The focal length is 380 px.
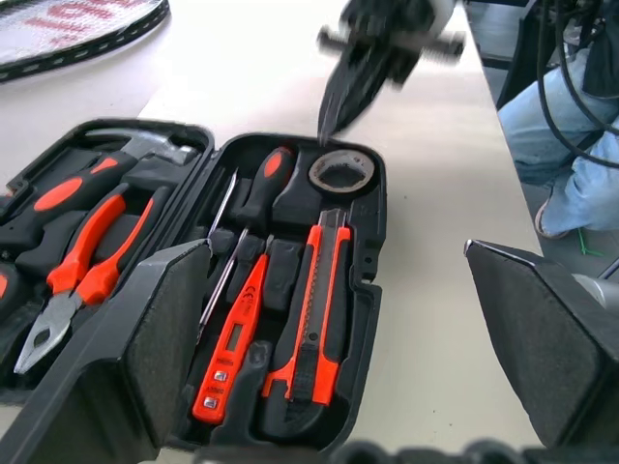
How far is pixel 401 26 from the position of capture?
236 mm

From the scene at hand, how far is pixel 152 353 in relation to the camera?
66mm

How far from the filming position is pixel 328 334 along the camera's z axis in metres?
0.217

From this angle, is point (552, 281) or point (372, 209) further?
point (372, 209)

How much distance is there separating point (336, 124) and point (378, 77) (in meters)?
0.041

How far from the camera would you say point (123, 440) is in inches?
2.51

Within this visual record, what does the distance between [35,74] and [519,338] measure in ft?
2.000

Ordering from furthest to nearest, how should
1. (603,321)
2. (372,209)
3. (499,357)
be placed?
(372,209), (499,357), (603,321)

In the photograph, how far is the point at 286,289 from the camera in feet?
0.780

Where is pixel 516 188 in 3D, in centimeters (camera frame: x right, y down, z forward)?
(18.1, -4.0, 33.1)

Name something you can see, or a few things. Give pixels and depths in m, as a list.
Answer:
- orange-black utility knife (314, 318): 0.224 m
- small orange screwdriver (236, 337): 0.218 m
- dark round tape roll (341, 172): 0.318 m

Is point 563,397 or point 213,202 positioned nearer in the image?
point 563,397

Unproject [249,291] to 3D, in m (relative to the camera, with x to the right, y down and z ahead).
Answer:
(-0.037, 0.036, 0.238)

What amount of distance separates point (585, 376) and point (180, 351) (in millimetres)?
73

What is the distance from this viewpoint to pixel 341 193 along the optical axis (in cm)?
29.3

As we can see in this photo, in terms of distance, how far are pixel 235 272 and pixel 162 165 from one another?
0.423ft

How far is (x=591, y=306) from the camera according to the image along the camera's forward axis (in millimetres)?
65

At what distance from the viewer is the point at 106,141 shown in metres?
0.348
